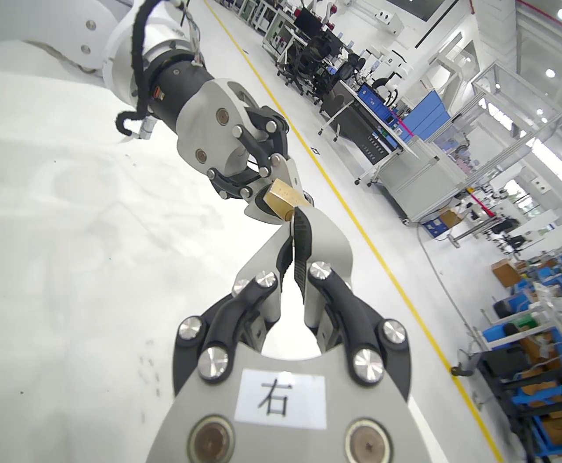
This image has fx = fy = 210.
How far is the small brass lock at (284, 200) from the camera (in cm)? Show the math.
Physical size ≈ 2.5 cm
Edges: (273, 212), (295, 189)
Size in pixels = √((295 − 273)² + (212 − 189)²) = 32 px
Depth = focal length × physical size / size in pixels = 210 × 2.5 / 32 = 16.4 cm
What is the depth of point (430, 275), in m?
2.289
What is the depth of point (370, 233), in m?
2.180
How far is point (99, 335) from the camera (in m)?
0.204
